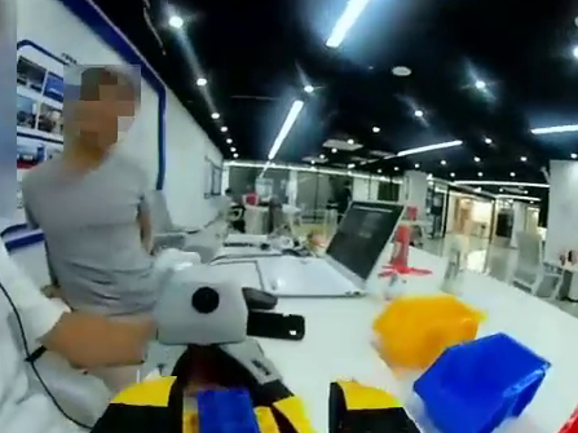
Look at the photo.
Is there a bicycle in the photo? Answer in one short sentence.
No, there is no bicycle in view.
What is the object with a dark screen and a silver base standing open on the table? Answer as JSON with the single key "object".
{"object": "laptop"}
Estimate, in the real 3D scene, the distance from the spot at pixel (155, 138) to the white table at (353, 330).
11.4 feet
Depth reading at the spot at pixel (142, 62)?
7.7 feet
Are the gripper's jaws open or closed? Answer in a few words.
They are open.
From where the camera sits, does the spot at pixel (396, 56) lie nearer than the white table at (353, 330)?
no
